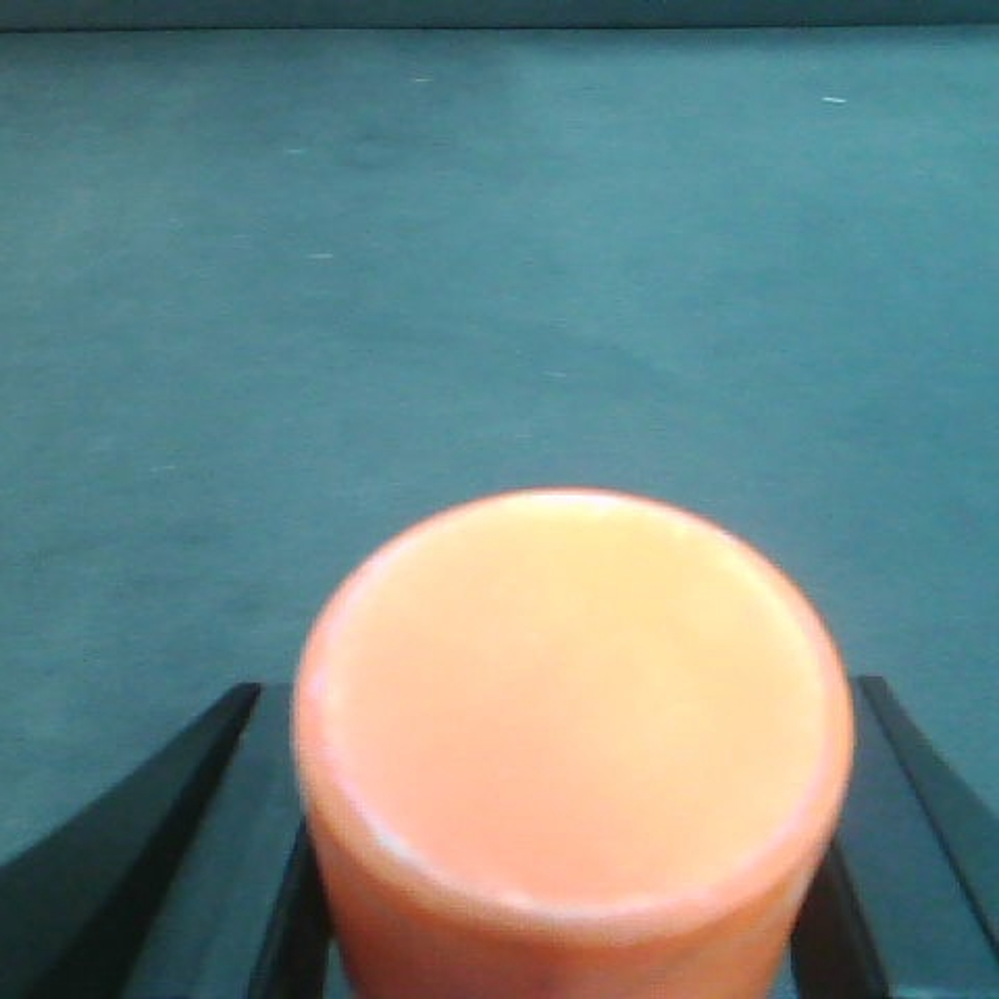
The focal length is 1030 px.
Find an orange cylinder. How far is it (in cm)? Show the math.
Pixel: (573, 712)
Edge pixels: (296, 744), (852, 744)
Apparent size = 852 - 296 = 556 px
True size ≈ 4.6 cm
Depth = focal length * true size / apparent size = 1030 * 4.6 / 556 = 8.5 cm
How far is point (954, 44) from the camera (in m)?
0.830
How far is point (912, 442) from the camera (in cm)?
53.7
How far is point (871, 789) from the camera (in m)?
0.093
